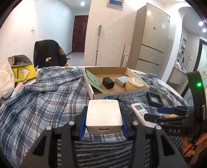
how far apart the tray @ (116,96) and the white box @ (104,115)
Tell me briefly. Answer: Straight-line distance, the tray @ (116,96) to the white box @ (104,115): 15.1cm.
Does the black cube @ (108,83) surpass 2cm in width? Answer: yep
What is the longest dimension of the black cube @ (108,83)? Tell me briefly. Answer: The longest visible dimension of the black cube @ (108,83) is 5.3cm.
